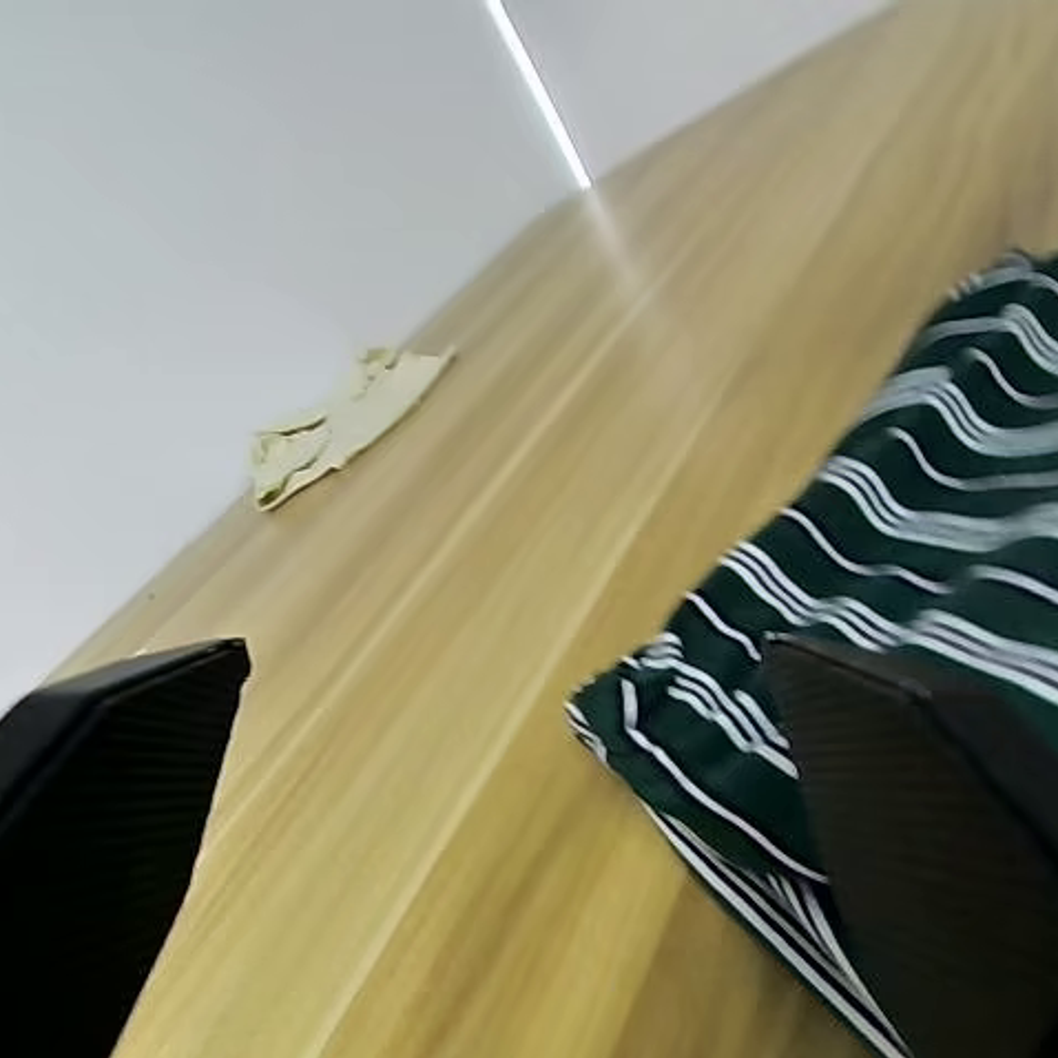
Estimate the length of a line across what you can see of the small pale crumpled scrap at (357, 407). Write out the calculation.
True size: about 22.1 cm
Opposite edges: (251, 488), (428, 355)
Apparent size = sqrt((428 - 251)^2 + (488 - 355)^2) = 221 px
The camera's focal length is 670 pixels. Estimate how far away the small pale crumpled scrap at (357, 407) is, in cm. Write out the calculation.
Distance from the camera = focal length * true size / apparent size = 670 * 22.1 / 221 = 67.0 cm
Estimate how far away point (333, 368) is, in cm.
73.8
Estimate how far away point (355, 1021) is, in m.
0.180
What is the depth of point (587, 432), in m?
0.371
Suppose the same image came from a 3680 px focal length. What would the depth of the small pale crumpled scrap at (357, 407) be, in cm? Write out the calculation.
Distance from the camera = focal length * true size / apparent size = 3680 * 22.1 / 221 = 368.0 cm
